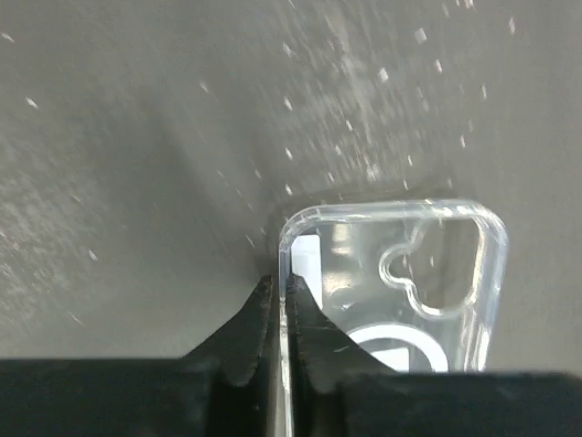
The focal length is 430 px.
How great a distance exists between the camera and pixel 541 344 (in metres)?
0.194

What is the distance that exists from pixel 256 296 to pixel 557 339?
0.154 meters

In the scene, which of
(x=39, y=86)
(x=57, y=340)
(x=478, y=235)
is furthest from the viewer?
(x=478, y=235)

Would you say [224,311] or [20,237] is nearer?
[20,237]

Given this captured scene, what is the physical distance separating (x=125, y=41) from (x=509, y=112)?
4.88 inches

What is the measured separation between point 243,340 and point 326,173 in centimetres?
7.0

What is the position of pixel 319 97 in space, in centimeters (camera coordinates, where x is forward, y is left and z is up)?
(13.2, -0.8, 3.7)

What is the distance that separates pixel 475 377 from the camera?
33 millimetres

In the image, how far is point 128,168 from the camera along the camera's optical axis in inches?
5.03

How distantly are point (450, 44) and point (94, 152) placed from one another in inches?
4.43

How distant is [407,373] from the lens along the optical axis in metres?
0.034

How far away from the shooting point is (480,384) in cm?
3.3

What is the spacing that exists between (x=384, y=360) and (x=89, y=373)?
6.24 inches

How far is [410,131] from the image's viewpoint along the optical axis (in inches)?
5.63

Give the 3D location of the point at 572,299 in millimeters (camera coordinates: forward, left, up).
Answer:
(187, -122, -35)

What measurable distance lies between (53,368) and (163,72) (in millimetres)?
103

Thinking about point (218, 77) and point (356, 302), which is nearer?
point (218, 77)

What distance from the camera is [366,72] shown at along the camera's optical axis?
13.3cm

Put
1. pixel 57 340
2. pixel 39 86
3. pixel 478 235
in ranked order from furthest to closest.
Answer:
1. pixel 478 235
2. pixel 57 340
3. pixel 39 86

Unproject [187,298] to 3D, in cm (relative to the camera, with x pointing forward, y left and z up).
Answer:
(14.8, 3.6, -2.8)

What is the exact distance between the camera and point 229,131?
130 mm

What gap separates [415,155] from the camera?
0.146m
